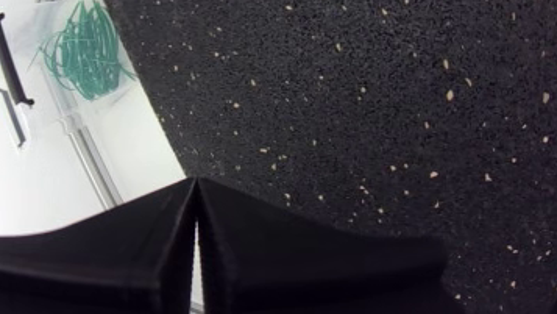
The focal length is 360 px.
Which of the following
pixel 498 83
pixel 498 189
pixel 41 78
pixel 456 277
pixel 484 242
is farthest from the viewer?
pixel 41 78

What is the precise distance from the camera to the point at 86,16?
1.324ft

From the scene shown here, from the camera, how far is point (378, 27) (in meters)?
0.215

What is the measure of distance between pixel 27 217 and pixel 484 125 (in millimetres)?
782

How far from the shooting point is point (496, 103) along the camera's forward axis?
0.189 m

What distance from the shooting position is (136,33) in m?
0.387

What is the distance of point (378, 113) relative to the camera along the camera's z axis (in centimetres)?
24.6

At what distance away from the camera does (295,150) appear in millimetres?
313

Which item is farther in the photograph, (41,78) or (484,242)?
(41,78)

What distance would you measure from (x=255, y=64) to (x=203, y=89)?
0.082 m

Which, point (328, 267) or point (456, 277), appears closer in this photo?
point (328, 267)

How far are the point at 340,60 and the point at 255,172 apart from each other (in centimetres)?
15.9

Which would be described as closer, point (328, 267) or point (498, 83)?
point (328, 267)

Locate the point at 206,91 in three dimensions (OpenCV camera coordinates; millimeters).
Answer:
(-73, -67, 352)

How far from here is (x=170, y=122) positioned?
420 millimetres

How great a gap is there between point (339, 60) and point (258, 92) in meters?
0.089

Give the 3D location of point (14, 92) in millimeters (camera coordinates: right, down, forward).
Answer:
(-277, -59, 297)

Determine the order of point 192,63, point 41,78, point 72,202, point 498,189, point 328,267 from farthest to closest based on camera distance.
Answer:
point 72,202 → point 41,78 → point 192,63 → point 498,189 → point 328,267

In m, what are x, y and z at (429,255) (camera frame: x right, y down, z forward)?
(0.023, 0.015, 0.048)

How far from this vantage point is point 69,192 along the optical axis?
680 millimetres

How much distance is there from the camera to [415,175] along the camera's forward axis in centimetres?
24.8

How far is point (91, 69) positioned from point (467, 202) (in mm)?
457

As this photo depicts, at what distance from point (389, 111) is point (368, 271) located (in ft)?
0.692
